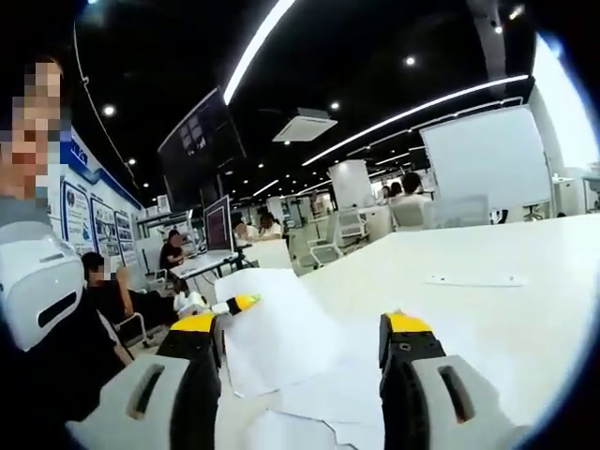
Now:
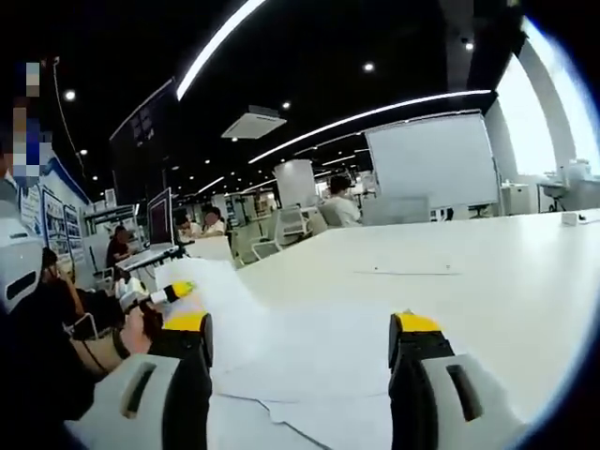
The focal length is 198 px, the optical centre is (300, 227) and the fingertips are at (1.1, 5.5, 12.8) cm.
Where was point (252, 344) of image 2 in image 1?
[320, 356]
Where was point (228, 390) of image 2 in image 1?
[291, 406]
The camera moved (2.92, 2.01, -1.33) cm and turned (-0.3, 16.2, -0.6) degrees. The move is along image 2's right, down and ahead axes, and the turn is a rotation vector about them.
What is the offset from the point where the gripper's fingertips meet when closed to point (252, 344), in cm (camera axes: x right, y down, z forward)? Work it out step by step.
Same point in image 1: (320, 356)
Lens distortion: too large to triangulate
Depth by eye ~ 28.0 cm
Right of the camera ~ -7.9 cm
Down from the camera ~ 19.3 cm
From the fingertips = (right, down, depth) - fingertips = (-7.9, 19.3, 28.0) - (1.1, 5.5, 12.8) = (-9.0, 13.8, 15.2) cm
If I closed now, would that point be between the fingertips? no
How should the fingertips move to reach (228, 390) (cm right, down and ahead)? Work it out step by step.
Same point in image 1: (291, 406)
Lens distortion: too large to triangulate
Depth by eye ~ 17.8 cm
Right of the camera ~ -9.4 cm
Down from the camera ~ 21.1 cm
From the fingertips = (right, down, depth) - fingertips = (-9.4, 21.1, 17.8) - (1.1, 5.5, 12.8) = (-10.5, 15.6, 5.0) cm
If I closed now, would that point be between the fingertips? no
